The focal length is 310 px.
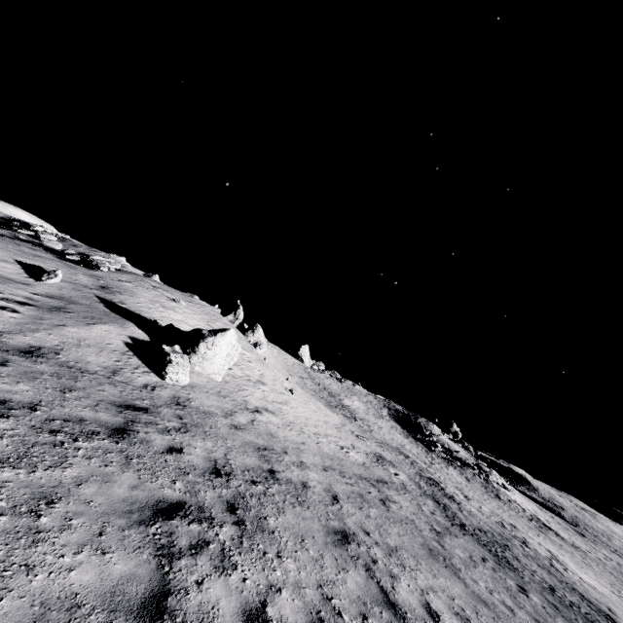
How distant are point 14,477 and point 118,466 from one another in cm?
151

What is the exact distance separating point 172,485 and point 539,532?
33.6 m

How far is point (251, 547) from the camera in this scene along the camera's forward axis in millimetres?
4738

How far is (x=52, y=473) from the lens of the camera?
13.2ft

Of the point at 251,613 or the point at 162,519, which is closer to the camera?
the point at 251,613

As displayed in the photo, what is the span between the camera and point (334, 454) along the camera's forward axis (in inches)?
594

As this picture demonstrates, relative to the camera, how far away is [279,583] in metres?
4.26

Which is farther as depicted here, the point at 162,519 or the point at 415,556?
the point at 415,556

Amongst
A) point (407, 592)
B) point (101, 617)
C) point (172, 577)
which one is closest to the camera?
point (101, 617)

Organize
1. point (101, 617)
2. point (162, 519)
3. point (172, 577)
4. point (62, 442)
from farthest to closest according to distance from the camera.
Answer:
point (62, 442) → point (162, 519) → point (172, 577) → point (101, 617)

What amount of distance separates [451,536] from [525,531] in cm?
1673

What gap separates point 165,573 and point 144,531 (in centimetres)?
67

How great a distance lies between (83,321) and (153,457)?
8.18 meters

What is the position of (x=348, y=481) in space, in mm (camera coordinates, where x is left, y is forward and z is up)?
(-1430, 11883, -6480)

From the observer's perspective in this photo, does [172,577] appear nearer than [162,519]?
Yes

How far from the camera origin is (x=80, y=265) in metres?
19.3

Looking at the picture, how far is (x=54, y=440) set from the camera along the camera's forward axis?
15.7 feet

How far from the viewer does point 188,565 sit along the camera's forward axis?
373 centimetres

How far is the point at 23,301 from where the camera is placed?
10836mm

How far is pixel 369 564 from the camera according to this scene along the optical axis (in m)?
6.21

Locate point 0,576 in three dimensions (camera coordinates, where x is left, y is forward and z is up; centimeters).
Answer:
(250, 251, -213)

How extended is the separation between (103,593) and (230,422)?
27.6ft

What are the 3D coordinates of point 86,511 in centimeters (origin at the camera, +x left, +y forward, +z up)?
(266, 368, -236)
